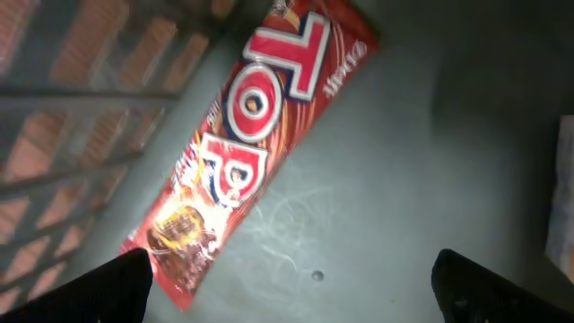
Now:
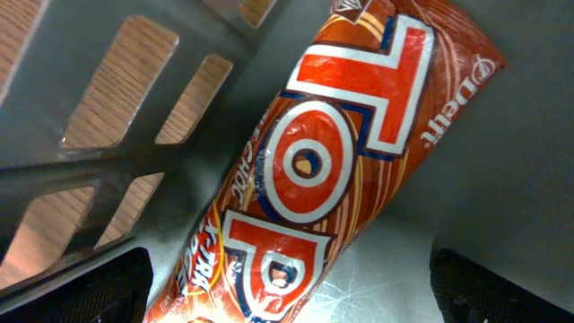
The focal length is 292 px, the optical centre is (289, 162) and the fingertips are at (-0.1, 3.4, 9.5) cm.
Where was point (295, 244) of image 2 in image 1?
[246, 156]
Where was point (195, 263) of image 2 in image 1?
[184, 170]
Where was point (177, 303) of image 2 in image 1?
[171, 197]
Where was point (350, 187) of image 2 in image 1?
[280, 120]
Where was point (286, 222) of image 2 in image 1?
[240, 141]
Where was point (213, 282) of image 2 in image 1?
[195, 182]
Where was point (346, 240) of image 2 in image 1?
[279, 154]
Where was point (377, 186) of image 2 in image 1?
[296, 119]
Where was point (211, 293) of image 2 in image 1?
[194, 190]
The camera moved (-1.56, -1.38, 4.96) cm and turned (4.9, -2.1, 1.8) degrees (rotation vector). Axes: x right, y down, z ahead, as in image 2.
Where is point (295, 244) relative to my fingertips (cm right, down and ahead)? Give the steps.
Same point in image 1: (246, 156)
Lens distortion: small
With the camera's turn undone = (246, 156) rotated by (-4.9, 2.1, -1.8) degrees = (257, 182)
Parallax in y = 182 - 244 = -62 px
Pixels from centre = 182 - 162 = 20 px
Depth = (focal length × move down - pixels from centre × move ahead) / parallax = (292 × (-1.38) - 20 × 4.96) / (-62) = (-402.96 - 99.2) / (-62) = -502.16 / (-62) = 8.1 cm
Right of the camera = (x - centre x) × depth / focal length = (295 - 289) × 8.1 / 292 = 0.2 cm
Down from the camera = (y - centre y) × depth / focal length = (244 - 162) × 8.1 / 292 = 2.3 cm
Offset = (right, down, depth) - fingertips = (0.2, 2.3, 8.1) - (-0.1, 3.4, 9.5) = (0.3, -1.1, -1.4) cm
Is that point where the fingertips would close? maybe
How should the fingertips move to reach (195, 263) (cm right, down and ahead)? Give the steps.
Same point in image 1: (184, 170)
Lens distortion: small
With the camera's turn undone = (184, 170) rotated by (-4.9, 2.1, -1.8) degrees = (196, 198)
Parallax in y = 198 - 263 = -65 px
Pixels from centre = 198 - 162 = 36 px
Depth = (focal length × move down - pixels from centre × move ahead) / parallax = (292 × (-1.38) - 36 × 4.96) / (-65) = (-402.96 - 178.56) / (-65) = -581.52 / (-65) = 8.9 cm
Right of the camera = (x - centre x) × depth / focal length = (195 - 289) × 8.9 / 292 = -2.9 cm
Down from the camera = (y - centre y) × depth / focal length = (263 - 162) × 8.9 / 292 = 3.1 cm
Offset = (right, down, depth) - fingertips = (-2.9, 3.1, 8.9) - (-0.1, 3.4, 9.5) = (-2.8, -0.3, -0.6) cm
Is that point where the fingertips would close? maybe
